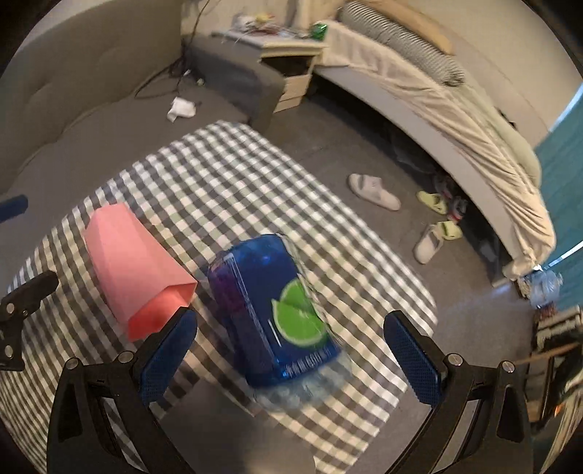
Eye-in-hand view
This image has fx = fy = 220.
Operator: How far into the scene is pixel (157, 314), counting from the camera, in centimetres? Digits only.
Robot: 14
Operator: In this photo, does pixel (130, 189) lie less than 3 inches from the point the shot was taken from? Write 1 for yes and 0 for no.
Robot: 0
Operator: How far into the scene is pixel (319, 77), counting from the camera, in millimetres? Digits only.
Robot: 1226
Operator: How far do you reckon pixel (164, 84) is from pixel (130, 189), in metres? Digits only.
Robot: 0.76
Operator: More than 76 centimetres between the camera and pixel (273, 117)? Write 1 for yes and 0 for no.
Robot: 1
